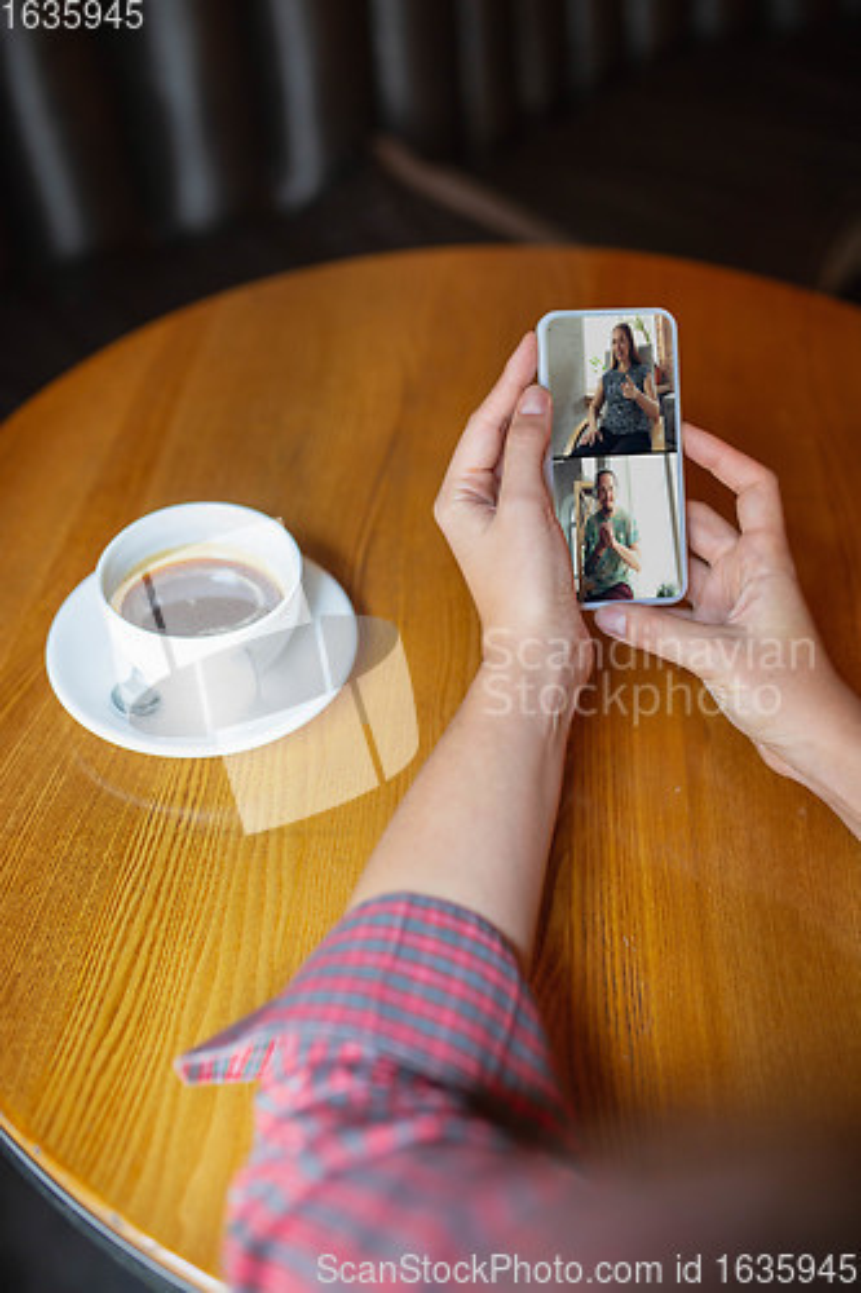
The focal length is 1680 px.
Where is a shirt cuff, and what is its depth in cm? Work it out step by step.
Location: (404, 1009)
Endpoints: (182, 1056), (539, 1020)
Apparent size = sqrt((539 - 182)^2 + (1056 - 1020)^2) = 359 px
Actual size ≈ 13.5 cm
Distance from the camera = focal length * actual size / apparent size = 1680 * 13.5 / 359 = 63.2 cm
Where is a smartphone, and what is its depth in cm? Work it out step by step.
Location: (616, 451)
Endpoints: (601, 311), (634, 601)
Apparent size = sqrt((634 - 601)^2 + (601 - 311)^2) = 292 px
Actual size ≈ 14.0 cm
Distance from the camera = focal length * actual size / apparent size = 1680 * 14.0 / 292 = 80.5 cm
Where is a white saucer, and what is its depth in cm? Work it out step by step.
Location: (267, 715)
Endpoints: (53, 686), (352, 663)
Apparent size = sqrt((352 - 53)^2 + (686 - 663)^2) = 300 px
Actual size ≈ 13.8 cm
Distance from the camera = focal length * actual size / apparent size = 1680 * 13.8 / 300 = 77.3 cm
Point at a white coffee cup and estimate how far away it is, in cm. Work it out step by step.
Location: (210, 655)
Endpoints: (171, 722), (226, 502)
Apparent size = sqrt((226 - 171)^2 + (722 - 502)^2) = 227 px
Actual size ≈ 10.2 cm
Distance from the camera = focal length * actual size / apparent size = 1680 * 10.2 / 227 = 75.5 cm
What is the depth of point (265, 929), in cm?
69.6
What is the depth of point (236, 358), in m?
0.973
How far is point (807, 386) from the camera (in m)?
0.946
